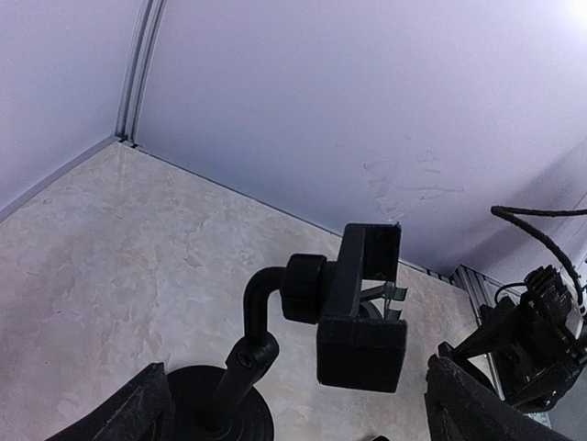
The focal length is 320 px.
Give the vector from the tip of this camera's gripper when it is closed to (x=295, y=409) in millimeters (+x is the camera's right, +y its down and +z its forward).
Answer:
(0, 127, 178)

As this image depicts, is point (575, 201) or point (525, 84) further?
point (575, 201)

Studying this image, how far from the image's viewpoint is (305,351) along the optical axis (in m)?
0.33

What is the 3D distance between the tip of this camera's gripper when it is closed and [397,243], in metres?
0.07

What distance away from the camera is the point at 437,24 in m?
0.40

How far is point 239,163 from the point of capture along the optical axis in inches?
22.74

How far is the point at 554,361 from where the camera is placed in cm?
19.7

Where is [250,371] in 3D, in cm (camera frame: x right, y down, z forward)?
(-2.2, 7.5, 14.9)

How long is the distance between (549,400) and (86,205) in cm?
55.2

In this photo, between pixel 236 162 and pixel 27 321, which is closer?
pixel 27 321

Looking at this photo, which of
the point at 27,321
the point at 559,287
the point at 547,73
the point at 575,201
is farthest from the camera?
the point at 575,201

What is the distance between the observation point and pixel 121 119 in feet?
1.73

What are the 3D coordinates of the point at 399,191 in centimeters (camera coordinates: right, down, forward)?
(18.8, -5.3, 56.1)

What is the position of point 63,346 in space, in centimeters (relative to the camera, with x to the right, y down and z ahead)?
(-20.6, 11.2, 22.3)

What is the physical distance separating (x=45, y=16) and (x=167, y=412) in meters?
0.41

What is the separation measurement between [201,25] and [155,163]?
0.24 m

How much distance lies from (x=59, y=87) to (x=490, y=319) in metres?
0.58

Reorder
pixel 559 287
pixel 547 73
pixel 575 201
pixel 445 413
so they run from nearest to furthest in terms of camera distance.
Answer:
pixel 445 413, pixel 559 287, pixel 547 73, pixel 575 201

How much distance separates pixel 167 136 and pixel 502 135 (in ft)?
2.00

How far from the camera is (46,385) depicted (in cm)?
18.9

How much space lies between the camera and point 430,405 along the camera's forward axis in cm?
8.8

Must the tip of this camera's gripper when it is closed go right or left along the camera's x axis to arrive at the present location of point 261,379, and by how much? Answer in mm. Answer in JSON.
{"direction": "left", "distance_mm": 33}

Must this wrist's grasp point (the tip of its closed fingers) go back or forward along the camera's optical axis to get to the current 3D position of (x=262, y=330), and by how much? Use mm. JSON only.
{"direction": "forward", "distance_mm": 49}

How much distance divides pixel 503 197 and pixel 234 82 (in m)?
0.54

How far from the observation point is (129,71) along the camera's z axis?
47.6cm

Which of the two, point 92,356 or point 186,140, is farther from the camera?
point 186,140

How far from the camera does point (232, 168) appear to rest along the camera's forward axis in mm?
585
